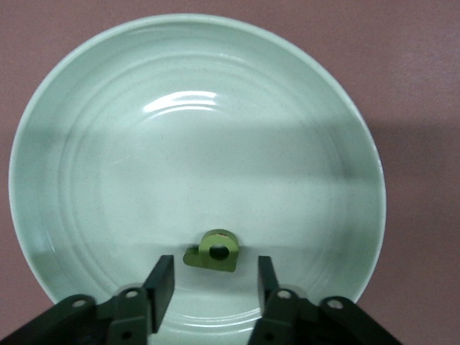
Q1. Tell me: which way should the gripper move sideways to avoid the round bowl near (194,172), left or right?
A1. right

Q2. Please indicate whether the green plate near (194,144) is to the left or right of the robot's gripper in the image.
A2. left

